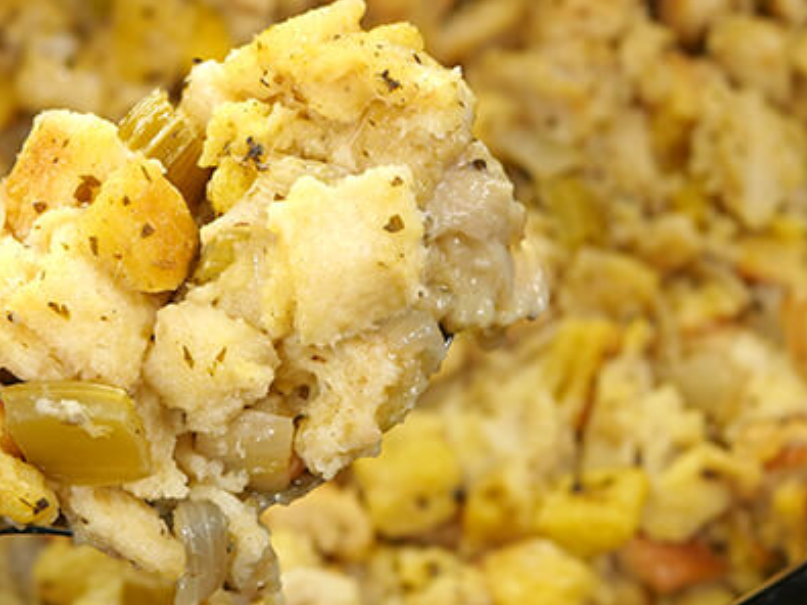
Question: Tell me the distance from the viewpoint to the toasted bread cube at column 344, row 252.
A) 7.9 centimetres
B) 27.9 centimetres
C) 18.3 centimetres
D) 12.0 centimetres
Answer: B

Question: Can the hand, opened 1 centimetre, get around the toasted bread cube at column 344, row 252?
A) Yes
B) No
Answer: B

